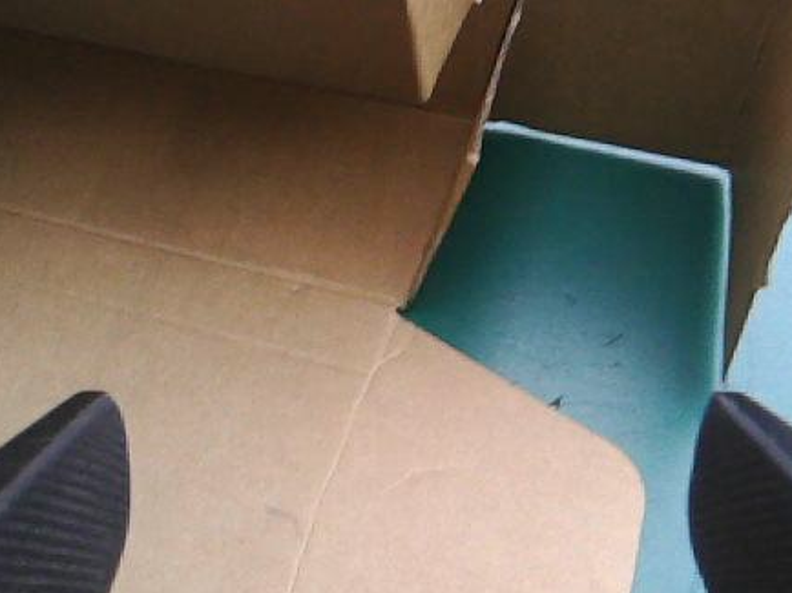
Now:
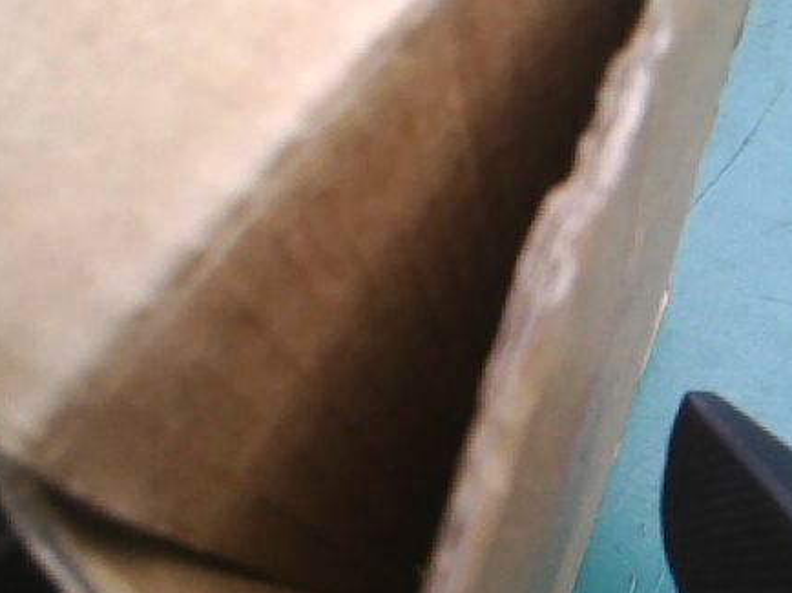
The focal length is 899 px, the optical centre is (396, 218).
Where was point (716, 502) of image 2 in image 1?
on the gripper
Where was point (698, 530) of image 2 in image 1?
on the gripper
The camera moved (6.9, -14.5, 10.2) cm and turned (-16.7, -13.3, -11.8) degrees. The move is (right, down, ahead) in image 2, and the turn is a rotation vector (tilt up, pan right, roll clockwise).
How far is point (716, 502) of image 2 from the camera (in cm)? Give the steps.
Match in image 1: it moves with the camera, so can't triangulate
Estimated depth ≈ 10.4 cm
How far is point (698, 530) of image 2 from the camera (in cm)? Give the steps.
Match in image 1: it moves with the camera, so can't triangulate
Estimated depth ≈ 10.9 cm
